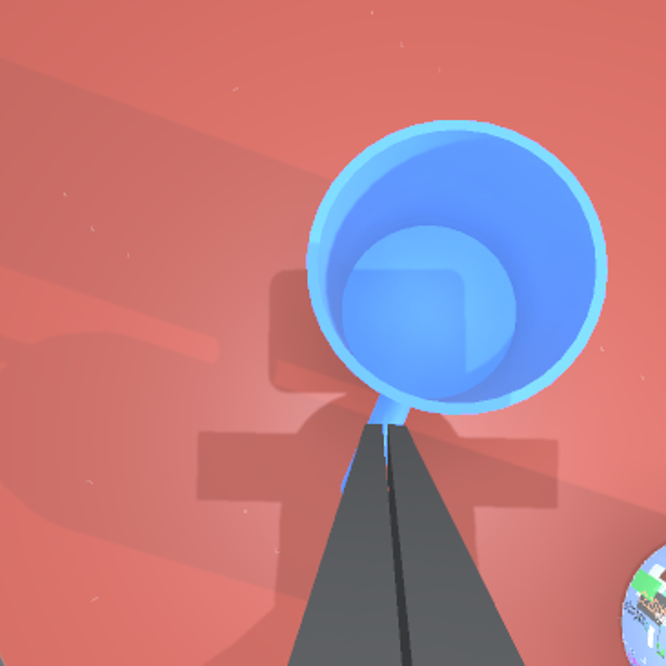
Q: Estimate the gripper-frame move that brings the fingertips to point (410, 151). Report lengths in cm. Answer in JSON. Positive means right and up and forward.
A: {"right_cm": 0.9, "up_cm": 4.9, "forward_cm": 8.6}
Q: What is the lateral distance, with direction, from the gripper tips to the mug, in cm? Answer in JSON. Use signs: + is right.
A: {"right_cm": 3.5}
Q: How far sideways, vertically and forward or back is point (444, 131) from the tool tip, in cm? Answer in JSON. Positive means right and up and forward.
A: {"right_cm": 1.8, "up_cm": 5.5, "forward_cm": 7.7}
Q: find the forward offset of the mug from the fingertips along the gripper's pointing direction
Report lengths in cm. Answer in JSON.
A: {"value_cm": 16.5}
